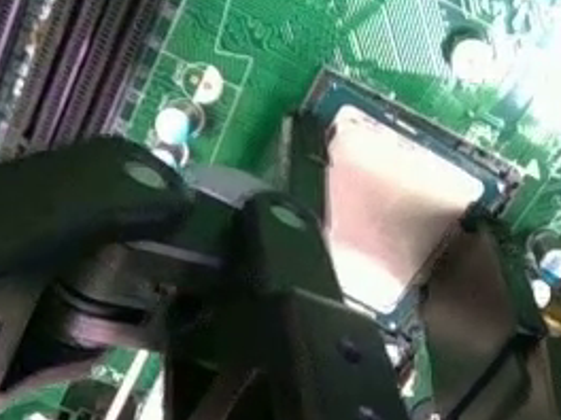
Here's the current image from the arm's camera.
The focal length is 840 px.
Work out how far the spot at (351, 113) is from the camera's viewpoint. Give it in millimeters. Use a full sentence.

The spot at (351, 113) appears at a camera distance of 150 millimeters.

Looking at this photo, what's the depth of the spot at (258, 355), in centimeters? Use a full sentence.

The camera is separated from the spot at (258, 355) by 9.1 centimeters.

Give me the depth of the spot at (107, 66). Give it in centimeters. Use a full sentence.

Measured from the camera, the spot at (107, 66) is 15.0 centimeters away.

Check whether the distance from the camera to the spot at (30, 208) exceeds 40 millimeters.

yes

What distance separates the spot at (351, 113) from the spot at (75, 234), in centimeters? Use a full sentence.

The distance of the spot at (351, 113) from the spot at (75, 234) is about 6.8 centimeters.

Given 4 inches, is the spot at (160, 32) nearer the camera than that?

no

